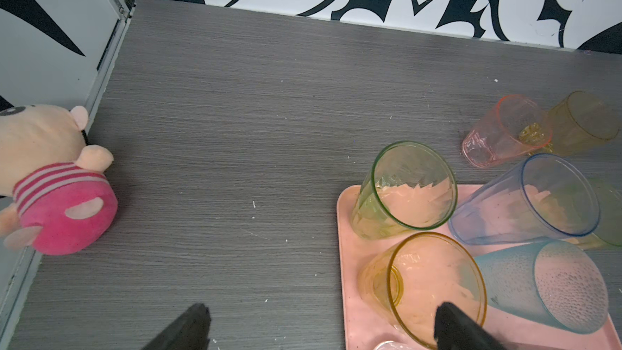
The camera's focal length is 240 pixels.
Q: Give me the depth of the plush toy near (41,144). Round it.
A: Approx. 26 centimetres.
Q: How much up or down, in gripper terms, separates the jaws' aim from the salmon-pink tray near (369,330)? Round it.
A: 20 centimetres down.
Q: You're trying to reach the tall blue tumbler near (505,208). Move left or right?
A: Right.
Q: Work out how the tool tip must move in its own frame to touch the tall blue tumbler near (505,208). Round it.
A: 21 centimetres right, 5 centimetres down and 16 centimetres forward.
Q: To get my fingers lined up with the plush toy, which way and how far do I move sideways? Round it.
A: 31 centimetres left.
